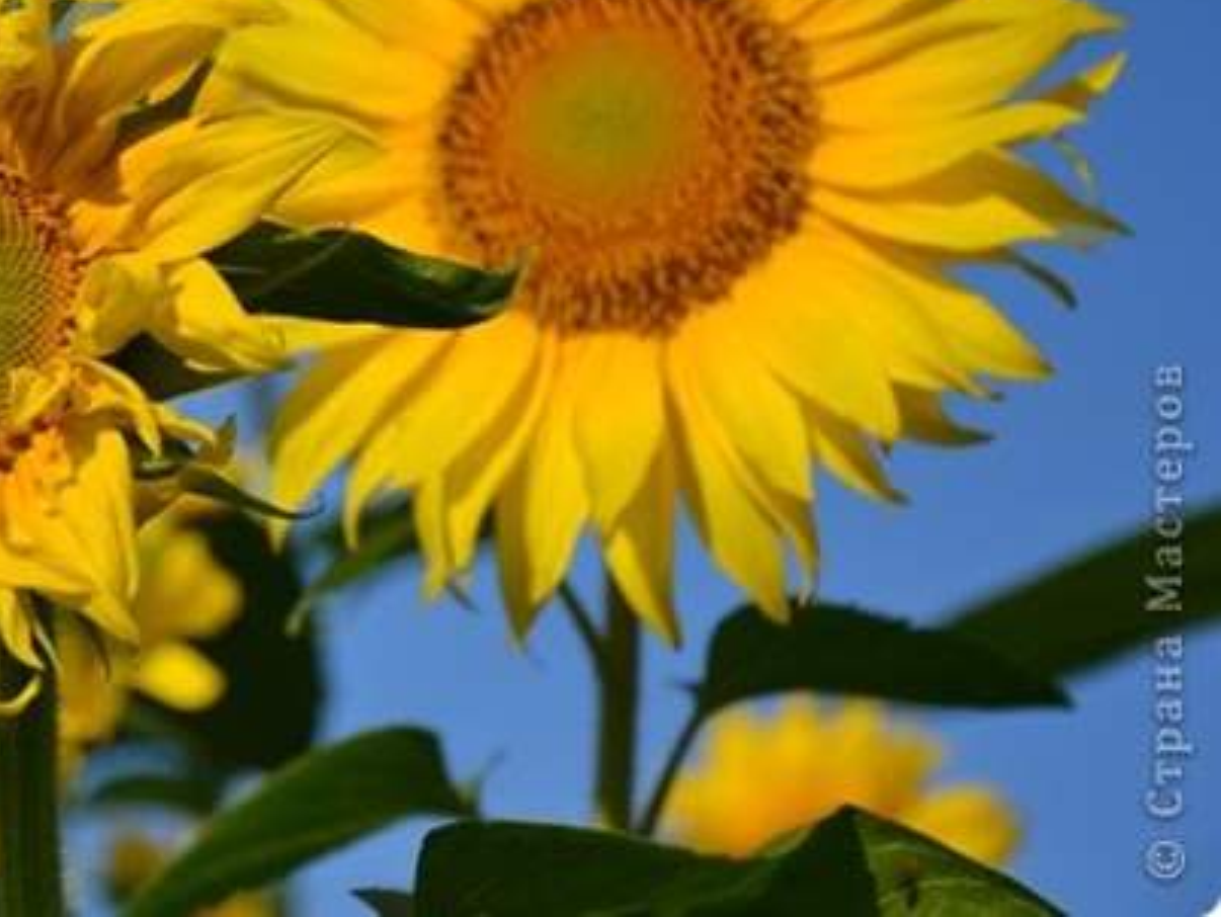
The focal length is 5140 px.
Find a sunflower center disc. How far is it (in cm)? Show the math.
Position in the image: (630, 147)
Edges: (466, 244), (794, 40)
Apparent size = sqrt((794 - 466)^2 + (244 - 40)^2) = 386 px
Physical size ≈ 9.9 cm
Distance = focal length * physical size / apparent size = 5140 * 9.9 / 386 = 131.8 cm
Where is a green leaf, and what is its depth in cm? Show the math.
Position in the image: (864, 663)
Edges: (709, 651), (1067, 696)
Apparent size = sqrt((1067 - 709)^2 + (696 - 651)^2) = 361 px
Physical size ≈ 8.6 cm
Distance = focal length * physical size / apparent size = 5140 * 8.6 / 361 = 122.4 cm
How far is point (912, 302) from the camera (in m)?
1.26
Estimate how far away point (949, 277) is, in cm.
127.1
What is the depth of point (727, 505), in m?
1.24
